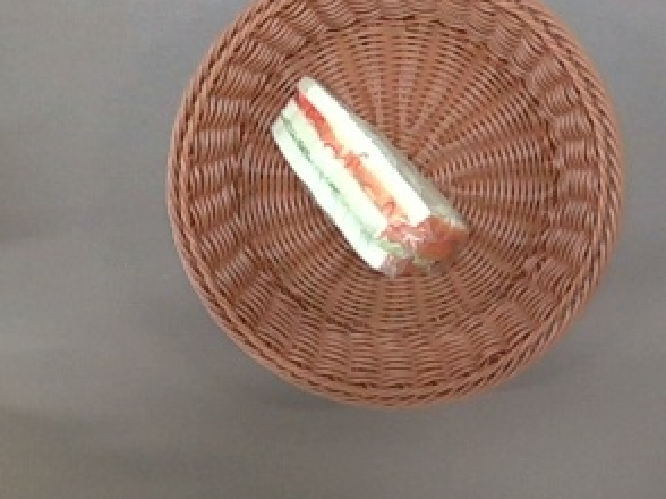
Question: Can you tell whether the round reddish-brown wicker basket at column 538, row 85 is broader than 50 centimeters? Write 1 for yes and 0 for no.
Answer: 0

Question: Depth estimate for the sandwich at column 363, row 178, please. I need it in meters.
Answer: Close to 0.517 meters.

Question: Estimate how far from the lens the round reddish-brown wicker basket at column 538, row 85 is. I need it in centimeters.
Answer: That's 58.1 centimeters.

